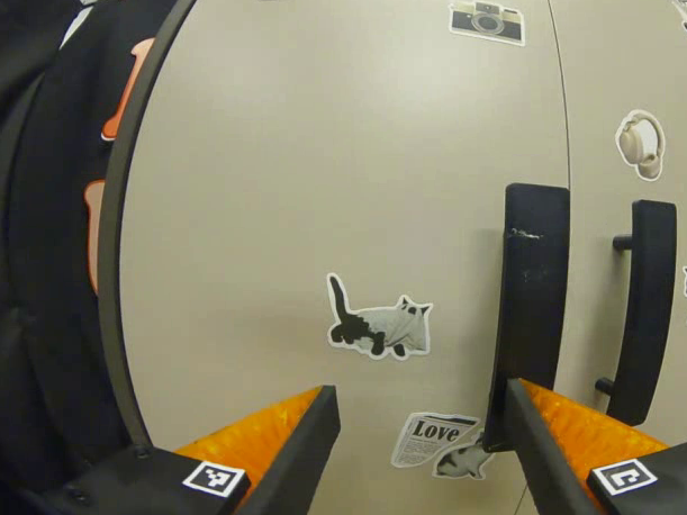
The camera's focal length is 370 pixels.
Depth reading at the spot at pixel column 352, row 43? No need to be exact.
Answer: I'd estimate 19 centimeters.
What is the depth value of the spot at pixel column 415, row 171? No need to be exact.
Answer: I'd say 18 centimeters.
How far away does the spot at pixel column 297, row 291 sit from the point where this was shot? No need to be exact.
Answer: About 19 centimeters.
